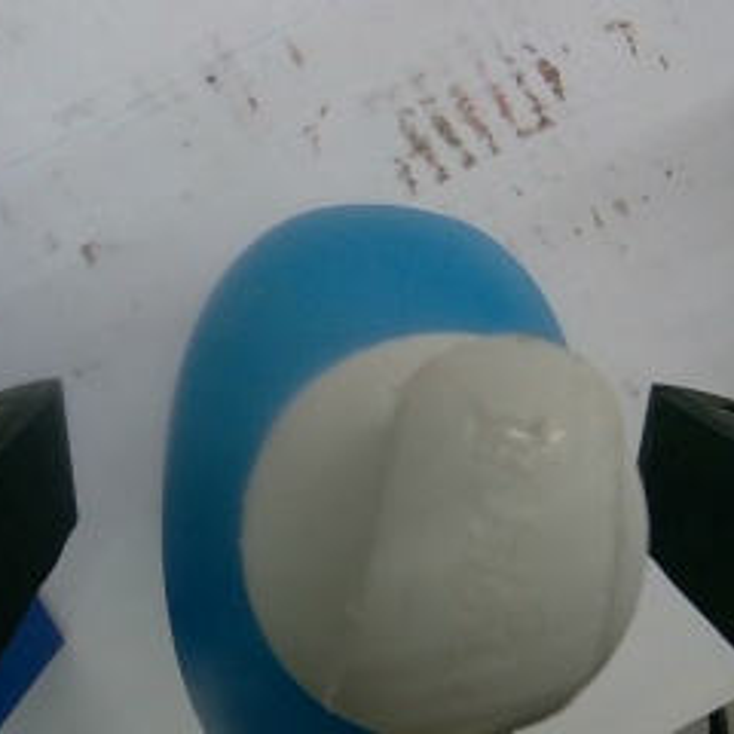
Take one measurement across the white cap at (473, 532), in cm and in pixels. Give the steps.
Physical span ~ 2.9 cm
Endpoints: (243, 532), (646, 532)
Apparent span = 646 - 243 = 403 px
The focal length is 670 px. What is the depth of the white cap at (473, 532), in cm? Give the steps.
Distance from the camera = focal length * physical span / apparent span = 670 * 2.9 / 403 = 4.8 cm
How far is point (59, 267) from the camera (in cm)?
23.6
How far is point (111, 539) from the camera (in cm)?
23.7
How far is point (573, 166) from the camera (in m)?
0.245
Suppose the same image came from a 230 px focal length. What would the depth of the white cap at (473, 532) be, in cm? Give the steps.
Distance from the camera = focal length * physical span / apparent span = 230 * 2.9 / 403 = 1.7 cm
